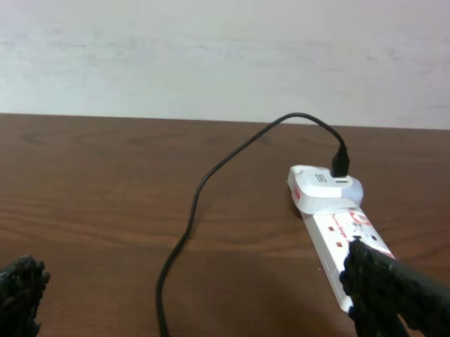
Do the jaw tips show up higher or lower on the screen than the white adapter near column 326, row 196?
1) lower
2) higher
1)
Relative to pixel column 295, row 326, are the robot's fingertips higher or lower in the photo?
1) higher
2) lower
1)
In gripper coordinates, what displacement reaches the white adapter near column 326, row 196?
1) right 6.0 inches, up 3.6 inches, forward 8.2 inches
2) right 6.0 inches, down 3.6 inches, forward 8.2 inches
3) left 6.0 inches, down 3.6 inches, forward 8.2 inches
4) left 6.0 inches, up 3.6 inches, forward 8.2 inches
2)
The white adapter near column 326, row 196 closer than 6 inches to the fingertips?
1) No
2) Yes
1)
